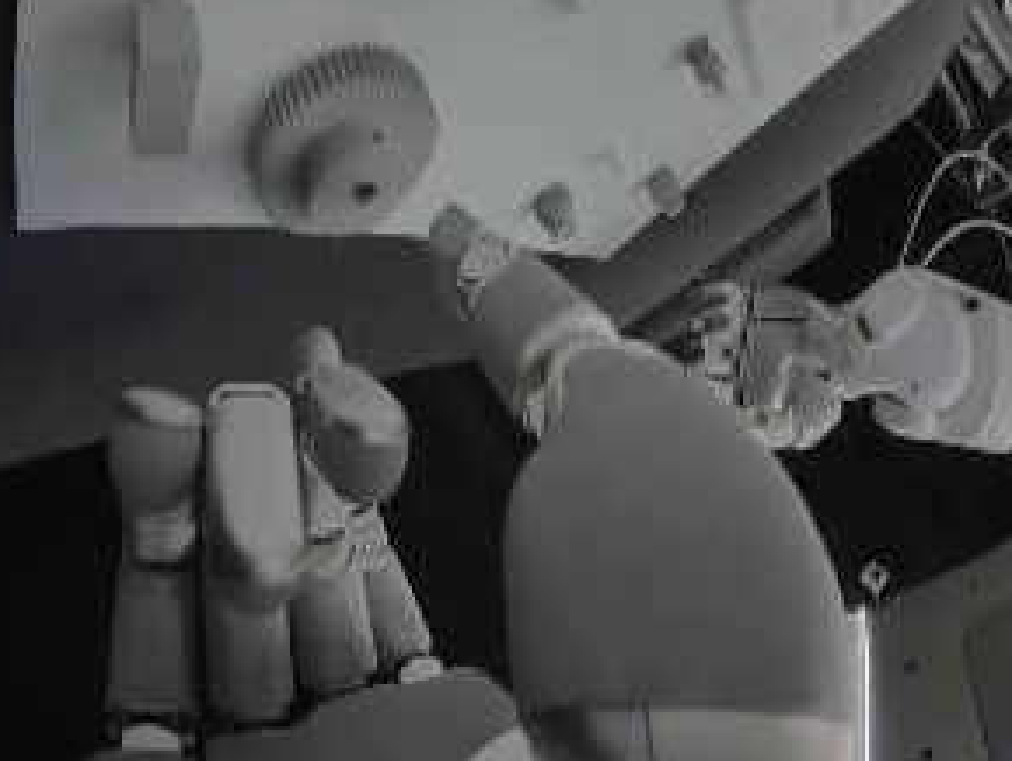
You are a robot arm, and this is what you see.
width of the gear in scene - 5.8 centimetres.
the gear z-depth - 12.4 centimetres.
